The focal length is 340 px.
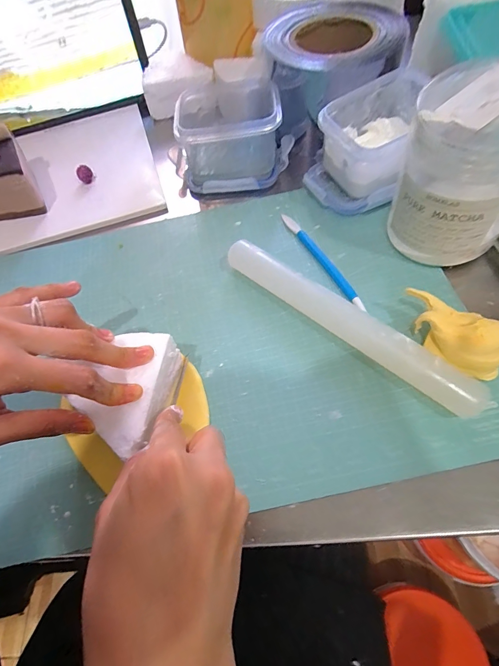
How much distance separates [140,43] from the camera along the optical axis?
480 mm

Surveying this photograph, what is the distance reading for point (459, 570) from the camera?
25.35 inches

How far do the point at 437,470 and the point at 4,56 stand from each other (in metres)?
0.637

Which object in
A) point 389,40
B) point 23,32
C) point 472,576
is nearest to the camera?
point 389,40

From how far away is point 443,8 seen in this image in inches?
15.89

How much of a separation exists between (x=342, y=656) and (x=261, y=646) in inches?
2.60

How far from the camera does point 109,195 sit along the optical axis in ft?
1.287

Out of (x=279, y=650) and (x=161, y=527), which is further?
(x=279, y=650)

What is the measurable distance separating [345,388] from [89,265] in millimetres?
269

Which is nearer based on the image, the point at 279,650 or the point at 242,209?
the point at 279,650

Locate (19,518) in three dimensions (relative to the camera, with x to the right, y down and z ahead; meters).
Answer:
(-0.161, 0.130, 0.219)

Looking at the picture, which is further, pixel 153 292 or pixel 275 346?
pixel 153 292

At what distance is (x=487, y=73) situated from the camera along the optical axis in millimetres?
249

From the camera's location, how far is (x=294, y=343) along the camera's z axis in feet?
0.930

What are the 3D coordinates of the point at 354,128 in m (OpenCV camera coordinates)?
(0.102, -0.199, 0.369)

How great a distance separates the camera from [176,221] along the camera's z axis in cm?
36.7

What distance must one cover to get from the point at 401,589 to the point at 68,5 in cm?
103.1

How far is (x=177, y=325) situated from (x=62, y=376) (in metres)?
0.133

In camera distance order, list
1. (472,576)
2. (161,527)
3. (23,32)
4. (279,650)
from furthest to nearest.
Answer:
(472,576), (23,32), (279,650), (161,527)

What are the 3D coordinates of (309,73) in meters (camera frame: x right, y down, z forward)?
(0.057, -0.252, 0.370)

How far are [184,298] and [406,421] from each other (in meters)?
0.209

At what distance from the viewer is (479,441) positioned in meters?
0.230

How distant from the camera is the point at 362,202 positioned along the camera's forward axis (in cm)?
34.5
